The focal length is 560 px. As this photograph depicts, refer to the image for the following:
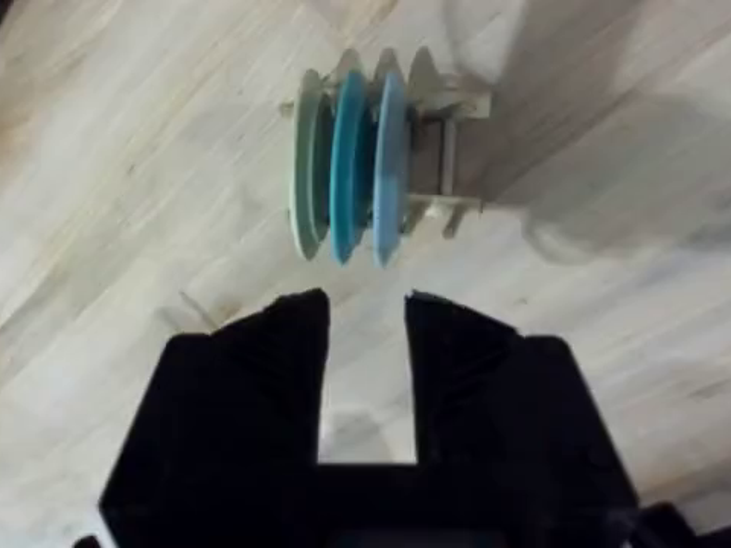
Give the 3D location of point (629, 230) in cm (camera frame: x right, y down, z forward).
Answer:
(17.2, -2.8, 36.3)

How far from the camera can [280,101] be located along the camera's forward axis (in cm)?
39.5

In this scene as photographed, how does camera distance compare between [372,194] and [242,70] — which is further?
[242,70]

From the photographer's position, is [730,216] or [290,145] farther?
[290,145]

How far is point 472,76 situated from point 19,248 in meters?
0.44

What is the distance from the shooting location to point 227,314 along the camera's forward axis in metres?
0.48

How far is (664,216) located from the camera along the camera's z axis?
0.35 metres

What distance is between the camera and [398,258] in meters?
0.42

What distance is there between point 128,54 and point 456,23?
0.800 ft

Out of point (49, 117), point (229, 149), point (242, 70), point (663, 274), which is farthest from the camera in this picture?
point (49, 117)

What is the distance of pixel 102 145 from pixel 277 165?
15.5cm

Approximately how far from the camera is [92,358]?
55.0 cm

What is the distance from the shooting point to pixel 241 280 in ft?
1.52

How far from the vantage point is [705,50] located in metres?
0.31

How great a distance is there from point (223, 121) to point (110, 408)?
0.34 metres

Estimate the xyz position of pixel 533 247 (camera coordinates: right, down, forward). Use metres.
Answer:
(0.116, -0.019, 0.385)

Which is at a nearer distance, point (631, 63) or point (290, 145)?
point (631, 63)

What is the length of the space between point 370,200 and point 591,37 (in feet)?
0.54

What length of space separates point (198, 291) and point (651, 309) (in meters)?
0.35

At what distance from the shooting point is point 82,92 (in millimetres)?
438

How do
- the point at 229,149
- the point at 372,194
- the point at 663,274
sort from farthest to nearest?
1. the point at 229,149
2. the point at 663,274
3. the point at 372,194

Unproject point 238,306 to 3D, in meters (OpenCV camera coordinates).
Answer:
(-0.108, 0.028, 0.475)

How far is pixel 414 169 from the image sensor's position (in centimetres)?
38.5
